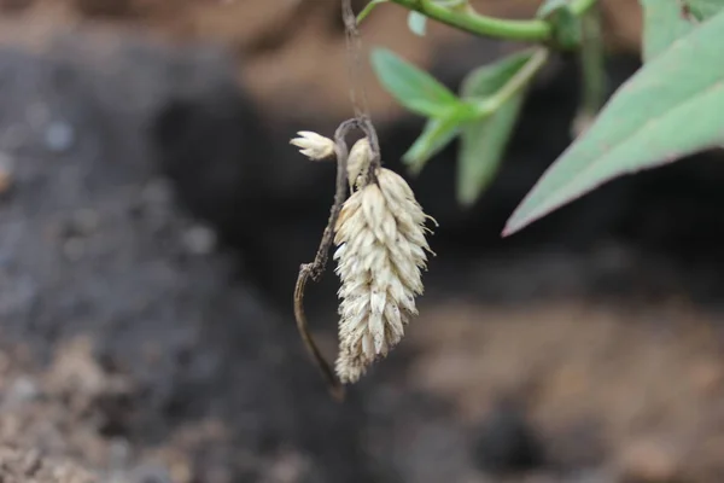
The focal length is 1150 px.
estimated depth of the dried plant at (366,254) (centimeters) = 15.6
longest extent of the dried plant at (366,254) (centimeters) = 3.4
